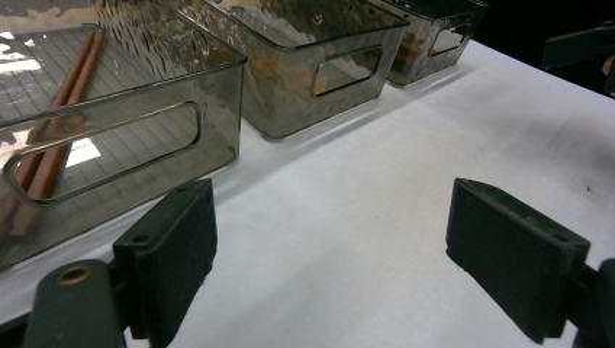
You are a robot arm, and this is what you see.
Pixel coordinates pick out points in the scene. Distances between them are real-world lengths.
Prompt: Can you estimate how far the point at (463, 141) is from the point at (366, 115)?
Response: approx. 3.8 inches

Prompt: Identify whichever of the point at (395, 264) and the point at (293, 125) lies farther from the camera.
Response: the point at (293, 125)

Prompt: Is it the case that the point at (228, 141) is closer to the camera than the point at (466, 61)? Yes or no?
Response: yes

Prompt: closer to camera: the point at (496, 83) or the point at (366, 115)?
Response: the point at (366, 115)

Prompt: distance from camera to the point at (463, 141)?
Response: approx. 11.8 inches

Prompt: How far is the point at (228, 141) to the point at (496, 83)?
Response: approx. 15.3 inches

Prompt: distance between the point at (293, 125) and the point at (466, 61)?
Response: approx. 13.5 inches

